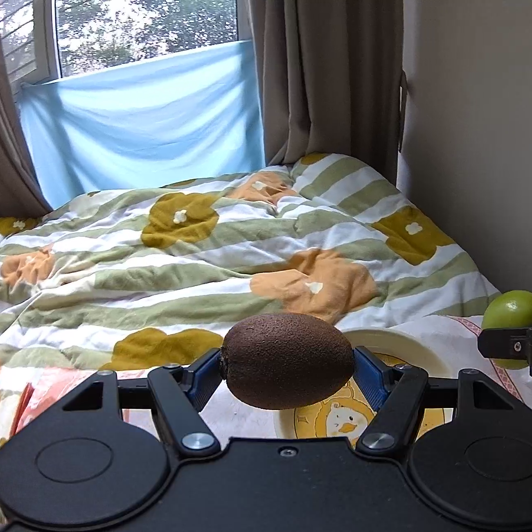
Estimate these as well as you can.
how wide would u say the kiwi at (278, 361) is
Give it in centimeters. Just the number. Answer: 6.0
how far is the flowered quilt at (121, 279) from the kiwi at (278, 361) in real life
Give it in centimeters. Just the number. Answer: 72.6
please estimate depth for the blue sheet at (178, 117)
Give it in centimeters. Just the number. Answer: 116.6
